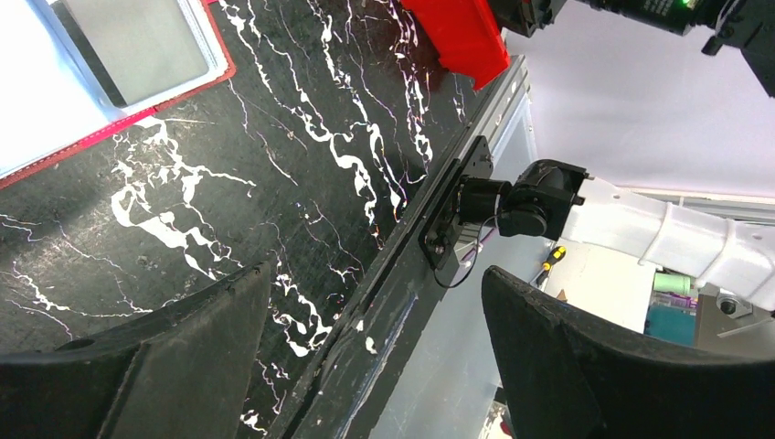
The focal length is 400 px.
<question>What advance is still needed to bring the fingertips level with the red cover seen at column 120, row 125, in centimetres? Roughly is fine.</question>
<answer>9 cm.</answer>
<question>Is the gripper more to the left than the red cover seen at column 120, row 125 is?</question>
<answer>No.</answer>
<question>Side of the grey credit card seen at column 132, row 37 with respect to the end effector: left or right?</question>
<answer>Left.</answer>
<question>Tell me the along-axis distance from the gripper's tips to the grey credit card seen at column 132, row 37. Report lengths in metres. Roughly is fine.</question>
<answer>0.11 m.</answer>
